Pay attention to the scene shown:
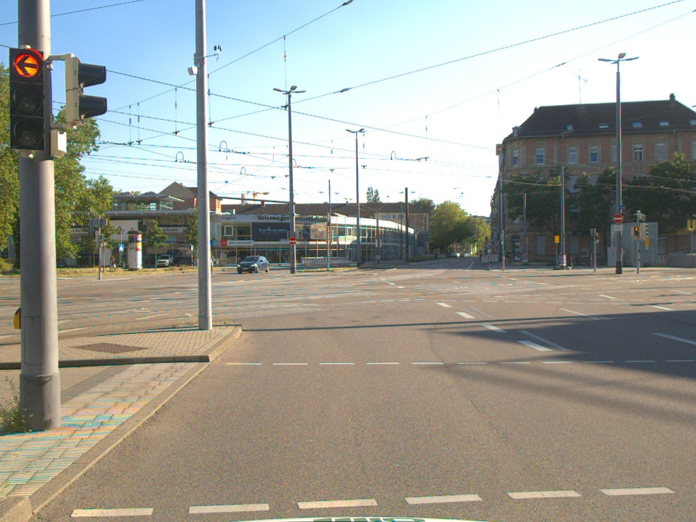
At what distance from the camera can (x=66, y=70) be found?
19.7ft

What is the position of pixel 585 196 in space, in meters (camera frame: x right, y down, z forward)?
(26.83, -6.94, 79.98)

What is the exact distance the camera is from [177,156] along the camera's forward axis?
2910 centimetres

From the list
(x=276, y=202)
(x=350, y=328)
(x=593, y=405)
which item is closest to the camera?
(x=593, y=405)

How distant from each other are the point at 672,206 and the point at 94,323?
75319mm

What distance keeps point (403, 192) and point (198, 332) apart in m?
37.1

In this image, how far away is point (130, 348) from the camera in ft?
35.8

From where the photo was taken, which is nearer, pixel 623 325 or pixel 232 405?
pixel 232 405

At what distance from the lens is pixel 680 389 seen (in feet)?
28.2

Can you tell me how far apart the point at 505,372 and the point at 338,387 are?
2.66 metres

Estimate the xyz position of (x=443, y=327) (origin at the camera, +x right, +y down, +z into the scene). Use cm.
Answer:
(213, 142, 1578)

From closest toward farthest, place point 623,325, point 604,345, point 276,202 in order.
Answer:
point 604,345, point 623,325, point 276,202

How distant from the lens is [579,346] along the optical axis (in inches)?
507

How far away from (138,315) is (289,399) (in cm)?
1165

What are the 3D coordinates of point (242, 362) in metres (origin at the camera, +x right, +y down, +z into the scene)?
(-1.55, 1.42, 10.34)

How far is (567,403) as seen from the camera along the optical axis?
771 cm

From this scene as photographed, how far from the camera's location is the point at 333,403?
753cm

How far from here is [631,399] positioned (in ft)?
26.4

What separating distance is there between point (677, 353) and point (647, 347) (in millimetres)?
816

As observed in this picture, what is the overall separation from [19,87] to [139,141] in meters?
20.2

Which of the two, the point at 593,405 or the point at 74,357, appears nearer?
the point at 593,405

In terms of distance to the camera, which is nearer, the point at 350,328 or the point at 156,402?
the point at 156,402

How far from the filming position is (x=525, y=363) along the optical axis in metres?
10.7
